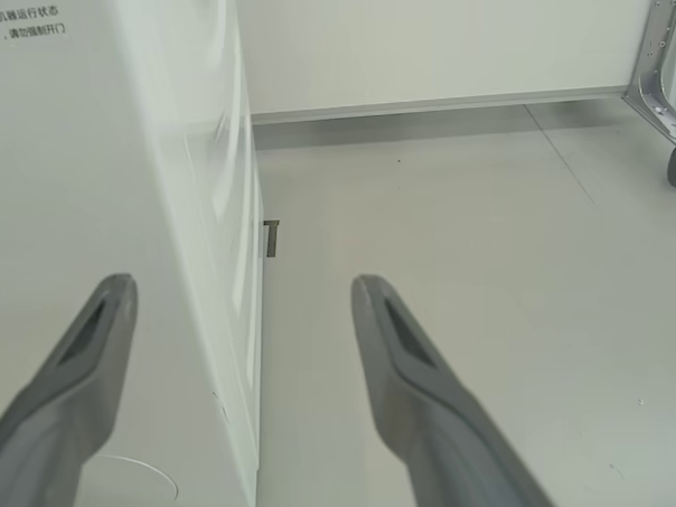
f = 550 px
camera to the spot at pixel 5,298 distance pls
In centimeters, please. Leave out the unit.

24.5

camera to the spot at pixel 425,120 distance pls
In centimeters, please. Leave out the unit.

95.1

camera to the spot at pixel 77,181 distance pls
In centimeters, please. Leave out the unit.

20.9

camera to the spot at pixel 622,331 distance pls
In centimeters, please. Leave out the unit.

61.1

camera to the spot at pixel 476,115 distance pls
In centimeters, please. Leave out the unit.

95.9

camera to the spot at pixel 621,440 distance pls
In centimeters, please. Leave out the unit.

51.9

